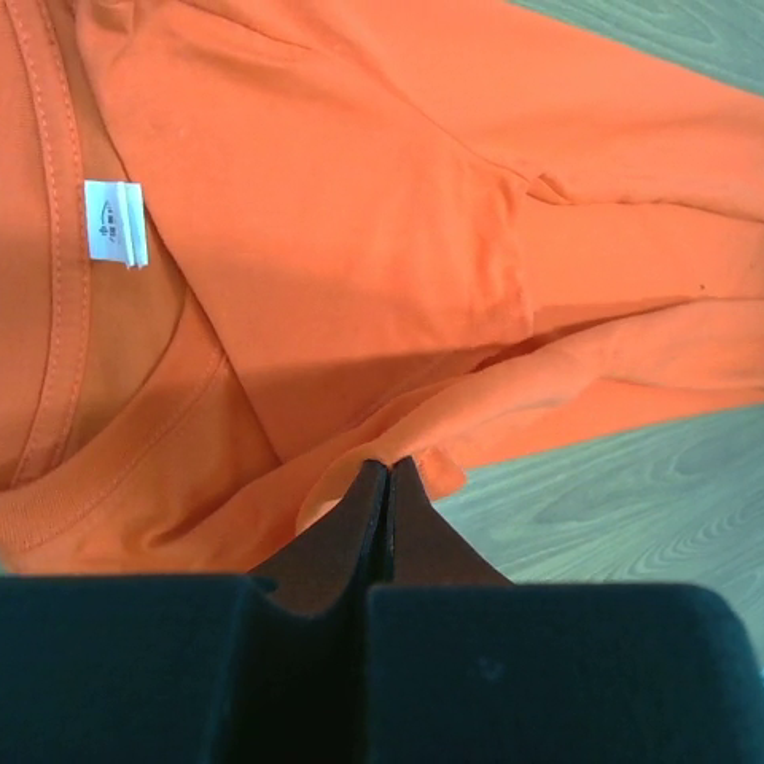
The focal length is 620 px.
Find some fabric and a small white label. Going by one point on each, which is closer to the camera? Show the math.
Fabric: at (463, 234), depth ≈ 30.5 cm
Small white label: at (116, 231), depth ≈ 20.3 cm
Comparison: 20.3 < 30.5
Answer: small white label
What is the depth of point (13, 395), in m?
0.199
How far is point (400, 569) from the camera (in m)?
0.081
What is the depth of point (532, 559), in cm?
38.5
